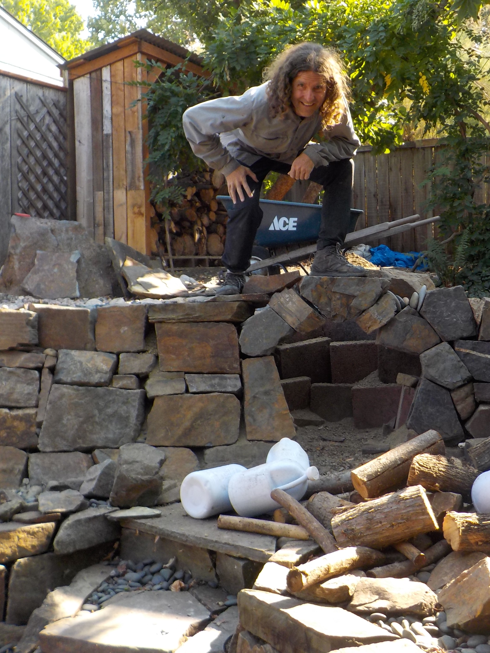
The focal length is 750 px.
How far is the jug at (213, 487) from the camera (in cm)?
258.8
